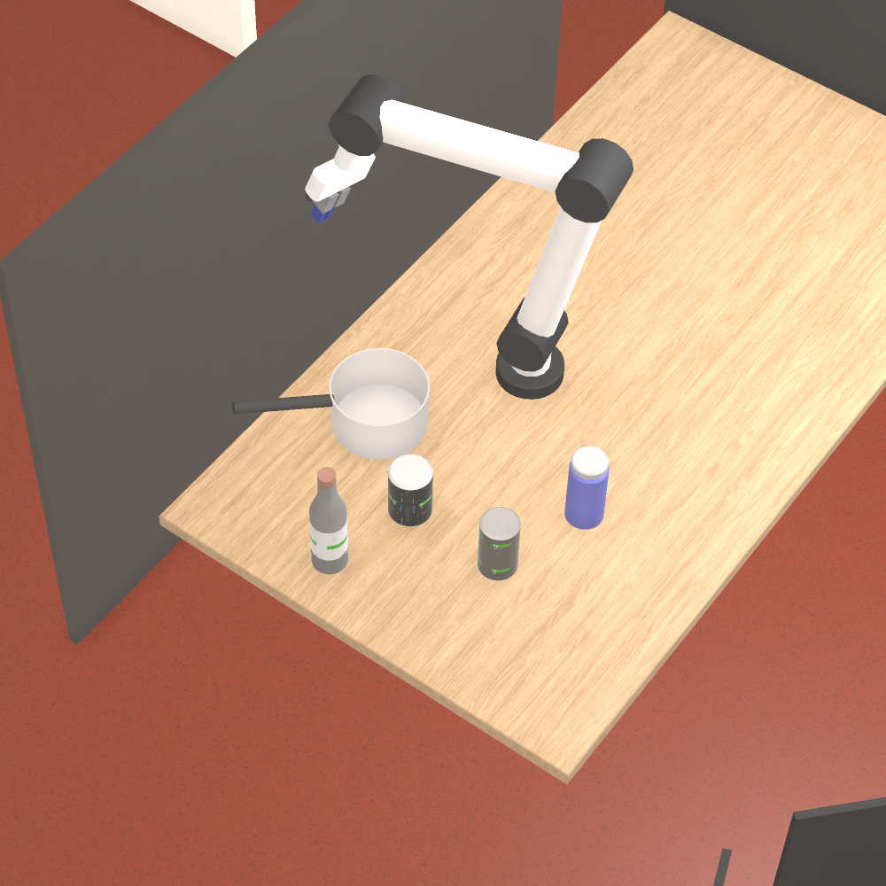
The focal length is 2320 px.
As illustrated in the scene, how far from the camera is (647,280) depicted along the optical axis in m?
4.190

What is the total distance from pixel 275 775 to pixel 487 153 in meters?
1.293

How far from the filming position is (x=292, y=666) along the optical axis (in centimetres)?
440.9

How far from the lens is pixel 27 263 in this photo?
143.22 inches

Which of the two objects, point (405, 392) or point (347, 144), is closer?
point (347, 144)

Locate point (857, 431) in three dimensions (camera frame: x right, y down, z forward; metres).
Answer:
(0.855, -0.023, 4.783)

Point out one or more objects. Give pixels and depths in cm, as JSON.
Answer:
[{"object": "jar", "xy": [586, 487], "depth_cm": 374.8}, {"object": "can", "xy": [410, 490], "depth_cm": 375.9}]

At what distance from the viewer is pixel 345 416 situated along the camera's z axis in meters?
3.866

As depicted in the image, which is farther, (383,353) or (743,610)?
(743,610)

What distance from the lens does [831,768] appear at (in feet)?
14.085

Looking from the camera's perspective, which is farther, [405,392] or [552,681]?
[405,392]

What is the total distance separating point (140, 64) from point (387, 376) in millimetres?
1722

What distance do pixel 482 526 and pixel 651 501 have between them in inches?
13.58

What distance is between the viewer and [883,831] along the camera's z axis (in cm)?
354.9

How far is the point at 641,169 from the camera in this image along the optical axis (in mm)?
4361

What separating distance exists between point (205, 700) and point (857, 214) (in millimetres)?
1519

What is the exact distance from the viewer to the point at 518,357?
12.948 feet

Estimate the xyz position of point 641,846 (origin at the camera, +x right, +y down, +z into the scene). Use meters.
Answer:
(0.360, 0.730, 4.187)
